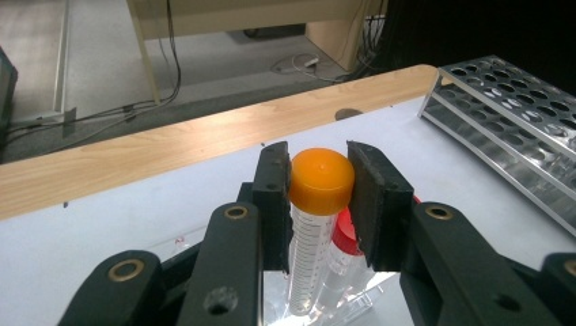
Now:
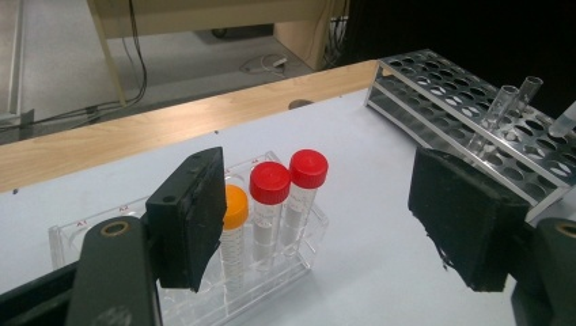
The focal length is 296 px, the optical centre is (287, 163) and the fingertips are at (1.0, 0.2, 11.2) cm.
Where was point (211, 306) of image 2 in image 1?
out of view
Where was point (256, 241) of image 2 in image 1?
[326, 285]
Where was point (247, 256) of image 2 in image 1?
[315, 296]
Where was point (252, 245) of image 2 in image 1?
[321, 288]
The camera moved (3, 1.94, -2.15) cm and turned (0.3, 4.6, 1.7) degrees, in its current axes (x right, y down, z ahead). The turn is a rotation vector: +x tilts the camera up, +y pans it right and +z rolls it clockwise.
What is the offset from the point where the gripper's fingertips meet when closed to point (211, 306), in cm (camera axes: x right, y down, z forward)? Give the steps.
Same point in image 1: out of view, so can't triangulate
Depth by eye ≈ 20.7 cm
Right of the camera = (x - centre x) × depth / focal length = (211 - 287) × 20.7 / 296 = -5.3 cm
Down from the camera = (y - centre y) × depth / focal length = (306 - 163) × 20.7 / 296 = 10.0 cm
From the fingertips = (right, down, depth) - fingertips = (-5.3, 10.0, 20.7) - (1.0, 0.2, 11.2) = (-6.3, 9.8, 9.5) cm
If I closed now, would that point be between the fingertips? no
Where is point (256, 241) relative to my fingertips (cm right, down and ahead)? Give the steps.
Same point in image 1: (326, 285)
Lens distortion: small
Without the rotation = (326, 285) rotated by (-0.3, -4.6, -1.7) degrees = (306, 285)
Parallax in x = 306 - 256 = 50 px
Pixels from centre = 306 - 287 = 19 px
Depth = (focal length × move right - pixels from centre × move ahead) / parallax = (296 × 3 - 19 × (-2.15)) / 50 = (888 - (-40.85)) / 50 = 928.85 / 50 = 18.6 cm
Right of the camera = (x - centre x) × depth / focal length = (256 - 287) × 18.6 / 296 = -1.9 cm
Down from the camera = (y - centre y) × depth / focal length = (241 - 163) × 18.6 / 296 = 4.9 cm
From the fingertips = (right, down, depth) - fingertips = (-1.9, 4.9, 18.6) - (1.0, 0.2, 11.2) = (-2.9, 4.7, 7.4) cm
If I closed now, would that point be between the fingertips? no
